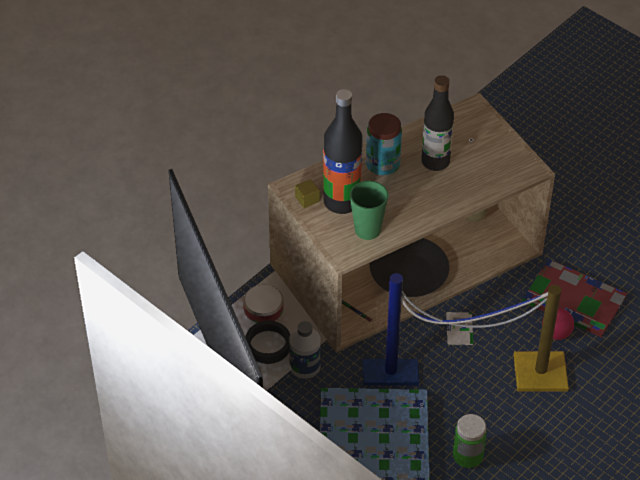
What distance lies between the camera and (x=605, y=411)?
11.298 feet

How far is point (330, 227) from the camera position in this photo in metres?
3.419

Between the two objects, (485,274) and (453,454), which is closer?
(453,454)

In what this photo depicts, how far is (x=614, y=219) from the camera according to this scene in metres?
3.782

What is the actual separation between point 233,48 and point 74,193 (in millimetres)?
767

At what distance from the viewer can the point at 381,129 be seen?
343.1cm

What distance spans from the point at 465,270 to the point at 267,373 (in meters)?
0.502

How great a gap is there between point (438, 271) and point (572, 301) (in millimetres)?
292

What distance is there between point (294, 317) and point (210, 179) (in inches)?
58.82

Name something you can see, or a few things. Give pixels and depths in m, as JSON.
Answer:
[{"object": "bottle", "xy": [438, 127], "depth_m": 3.424}]

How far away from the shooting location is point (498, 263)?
3684 millimetres

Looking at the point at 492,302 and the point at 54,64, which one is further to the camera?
the point at 54,64

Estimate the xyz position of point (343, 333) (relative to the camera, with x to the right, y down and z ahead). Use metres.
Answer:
(0.049, 0.196, 3.558)

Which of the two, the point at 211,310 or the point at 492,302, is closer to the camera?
the point at 211,310

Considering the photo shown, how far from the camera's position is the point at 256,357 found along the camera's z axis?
138.18 inches

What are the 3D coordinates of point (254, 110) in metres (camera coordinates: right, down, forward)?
(-0.201, -0.398, 5.213)

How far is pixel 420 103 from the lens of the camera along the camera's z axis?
5.235 m

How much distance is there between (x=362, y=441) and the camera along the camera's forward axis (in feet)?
10.969
